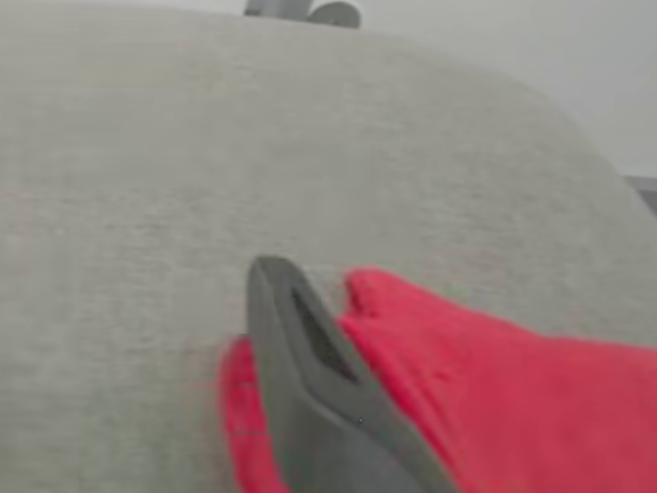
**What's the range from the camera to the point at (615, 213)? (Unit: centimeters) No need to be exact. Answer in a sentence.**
Along the camera's viewing axis, the point at (615, 213) is 35 cm out.

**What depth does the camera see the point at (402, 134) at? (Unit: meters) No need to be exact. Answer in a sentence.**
The point at (402, 134) sits 0.33 m from the camera.

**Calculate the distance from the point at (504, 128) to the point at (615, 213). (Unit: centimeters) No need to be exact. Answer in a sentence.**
The straight-line distance between the point at (504, 128) and the point at (615, 213) is 6 cm.

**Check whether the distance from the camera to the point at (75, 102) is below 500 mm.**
Yep.

